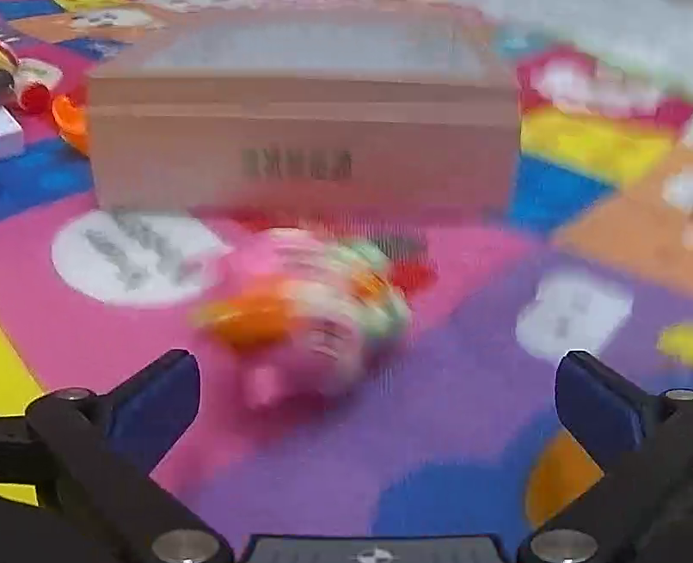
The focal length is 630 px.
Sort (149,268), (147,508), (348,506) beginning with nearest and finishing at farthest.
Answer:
(147,508)
(348,506)
(149,268)

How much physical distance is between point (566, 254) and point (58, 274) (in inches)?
8.32

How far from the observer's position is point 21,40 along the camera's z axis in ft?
2.046

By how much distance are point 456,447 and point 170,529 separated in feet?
0.404

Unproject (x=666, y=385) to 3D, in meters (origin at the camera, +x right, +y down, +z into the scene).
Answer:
(0.102, 0.036, 0.187)

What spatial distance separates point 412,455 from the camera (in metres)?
0.172

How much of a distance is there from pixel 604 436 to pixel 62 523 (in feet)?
0.289

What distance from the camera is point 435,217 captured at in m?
0.283

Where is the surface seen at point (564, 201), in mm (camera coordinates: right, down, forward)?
(108, -38, 305)

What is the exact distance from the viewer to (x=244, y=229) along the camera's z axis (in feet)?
0.905

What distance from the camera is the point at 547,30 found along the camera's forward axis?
684 millimetres

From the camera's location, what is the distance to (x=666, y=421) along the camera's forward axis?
0.083m

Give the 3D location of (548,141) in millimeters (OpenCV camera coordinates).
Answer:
(124, -85, 373)

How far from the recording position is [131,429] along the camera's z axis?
103 millimetres

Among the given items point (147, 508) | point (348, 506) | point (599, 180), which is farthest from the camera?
point (599, 180)

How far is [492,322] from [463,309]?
0.013 m

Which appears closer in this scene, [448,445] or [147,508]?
[147,508]

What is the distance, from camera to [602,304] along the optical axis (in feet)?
0.748

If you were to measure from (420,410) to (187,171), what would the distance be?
150 mm

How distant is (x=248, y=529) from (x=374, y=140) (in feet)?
0.553

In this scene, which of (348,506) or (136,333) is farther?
(136,333)

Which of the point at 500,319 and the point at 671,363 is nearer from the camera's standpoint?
the point at 671,363

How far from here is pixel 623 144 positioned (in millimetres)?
372
